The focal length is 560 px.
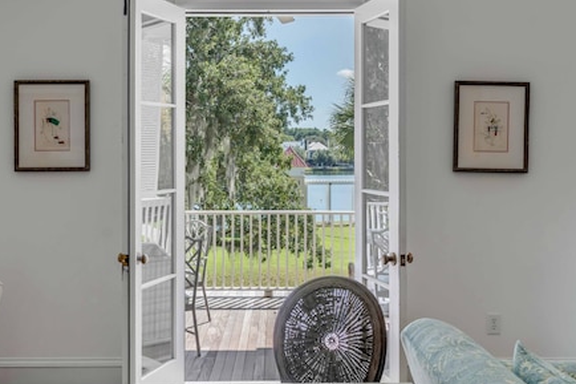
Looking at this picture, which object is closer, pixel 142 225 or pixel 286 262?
pixel 142 225

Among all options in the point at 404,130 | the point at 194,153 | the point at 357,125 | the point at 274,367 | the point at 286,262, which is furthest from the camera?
the point at 194,153

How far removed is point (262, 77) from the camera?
23.8 feet

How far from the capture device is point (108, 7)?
3171mm

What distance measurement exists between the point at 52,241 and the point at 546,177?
9.42ft

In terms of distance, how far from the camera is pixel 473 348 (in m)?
1.49

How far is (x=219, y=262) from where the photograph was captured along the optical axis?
573cm

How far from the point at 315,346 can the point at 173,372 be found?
1314 mm

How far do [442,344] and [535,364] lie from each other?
0.74ft

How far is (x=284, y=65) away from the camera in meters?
7.28

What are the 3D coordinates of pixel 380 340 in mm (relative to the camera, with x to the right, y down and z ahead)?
(335, 540, 2077)

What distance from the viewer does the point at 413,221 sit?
3273 mm

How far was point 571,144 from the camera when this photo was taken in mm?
3289

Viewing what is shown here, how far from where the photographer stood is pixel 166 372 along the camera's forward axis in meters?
3.02

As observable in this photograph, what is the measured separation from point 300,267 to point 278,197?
171 cm

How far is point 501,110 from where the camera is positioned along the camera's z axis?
3.26m

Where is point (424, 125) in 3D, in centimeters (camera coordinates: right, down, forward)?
(78, -38, 326)

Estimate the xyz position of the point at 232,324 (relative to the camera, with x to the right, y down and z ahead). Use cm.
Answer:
(-48, 116, 495)

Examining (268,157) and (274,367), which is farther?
(268,157)

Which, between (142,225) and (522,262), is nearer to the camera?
(142,225)

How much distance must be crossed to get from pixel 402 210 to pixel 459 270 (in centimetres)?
80

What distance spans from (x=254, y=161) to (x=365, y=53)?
417 centimetres

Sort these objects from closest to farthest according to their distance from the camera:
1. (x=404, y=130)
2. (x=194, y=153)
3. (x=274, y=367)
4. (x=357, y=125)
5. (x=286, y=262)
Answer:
(x=404, y=130), (x=357, y=125), (x=274, y=367), (x=286, y=262), (x=194, y=153)
